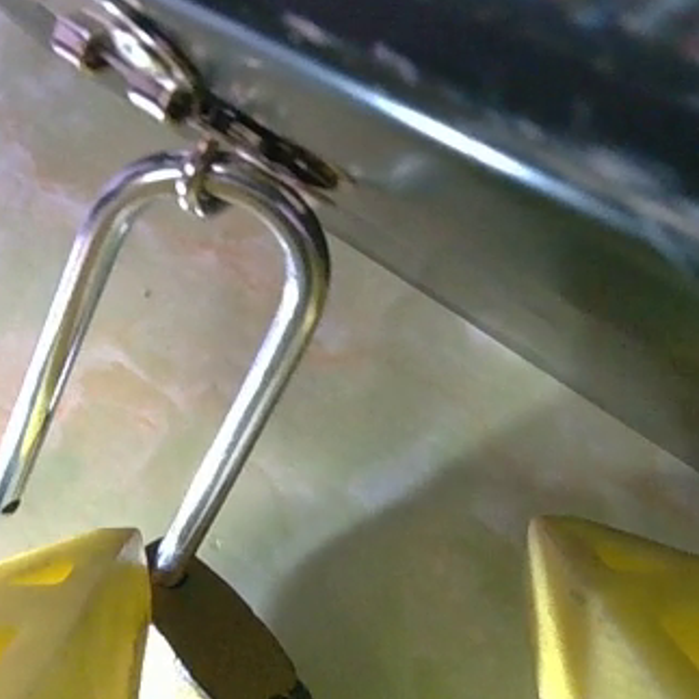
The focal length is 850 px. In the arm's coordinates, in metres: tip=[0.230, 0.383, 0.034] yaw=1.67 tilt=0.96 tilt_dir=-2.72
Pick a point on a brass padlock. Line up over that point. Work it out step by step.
Brass padlock: at (202, 682)
Going straight down, the gripper lands at: (404, 575)
Offset right in the image ≈ -0.019 m
Offset up in the image ≈ -0.012 m
Image right, in the arm's axes = (cos(yaw), sin(yaw)) = (cos(1.67), sin(1.67)) = (-0.099, 0.995)
Image up, in the arm's axes = (-sin(yaw), cos(yaw)) = (-0.995, -0.099)
Move = offset right × image right + offset up × image up = -0.019 × (-0.099, 0.995) + (-0.012) × (-0.995, -0.099) = (0.014, -0.018) m
Goal = tip + move = (0.230, 0.383) + (0.014, -0.018) = (0.244, 0.365) m
Distance to move = √(0.014² + (-0.018)²) = 0.023 m
Lined up before moving (within 0.02 m)? 0.023 ≥ 0.02, so no
